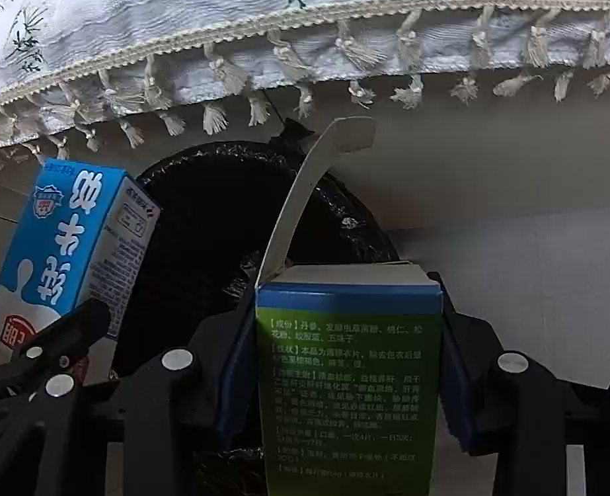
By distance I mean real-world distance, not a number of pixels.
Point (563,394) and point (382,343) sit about 0.04 metres from each other.
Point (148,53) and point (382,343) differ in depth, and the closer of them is point (382,343).
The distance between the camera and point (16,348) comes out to 0.15 metres.
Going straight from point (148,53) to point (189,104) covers 0.07 metres.
